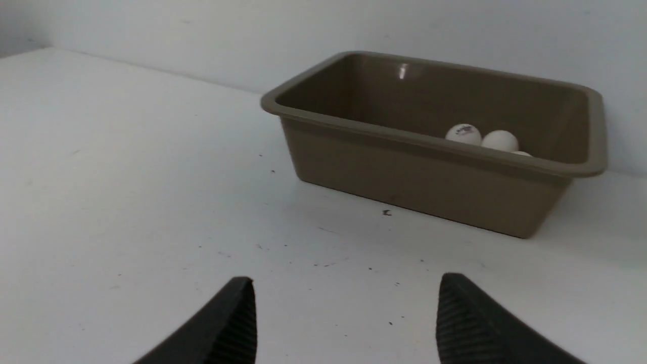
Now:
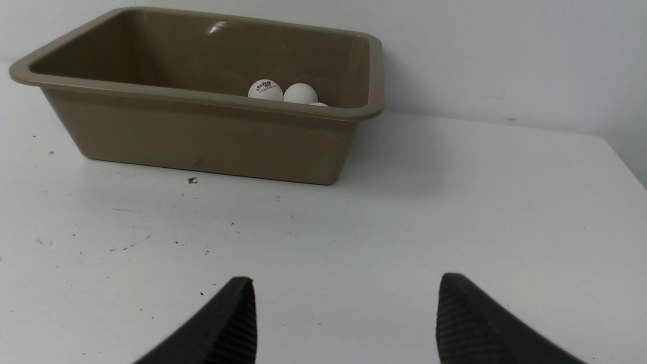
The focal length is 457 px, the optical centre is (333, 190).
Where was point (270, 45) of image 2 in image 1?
[476, 91]
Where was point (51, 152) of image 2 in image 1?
[273, 171]
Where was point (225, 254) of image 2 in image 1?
[413, 289]
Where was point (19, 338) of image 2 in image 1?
hidden
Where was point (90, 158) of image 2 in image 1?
[303, 180]
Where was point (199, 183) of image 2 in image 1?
[393, 216]
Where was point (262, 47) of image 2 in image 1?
[468, 93]
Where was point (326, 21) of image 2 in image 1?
[539, 70]
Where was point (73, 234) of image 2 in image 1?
[285, 244]
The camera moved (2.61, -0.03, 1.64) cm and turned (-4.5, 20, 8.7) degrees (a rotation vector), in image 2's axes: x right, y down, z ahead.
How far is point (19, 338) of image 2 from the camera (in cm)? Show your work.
Same point in image 1: hidden, so can't triangulate
Depth: about 27.0 cm
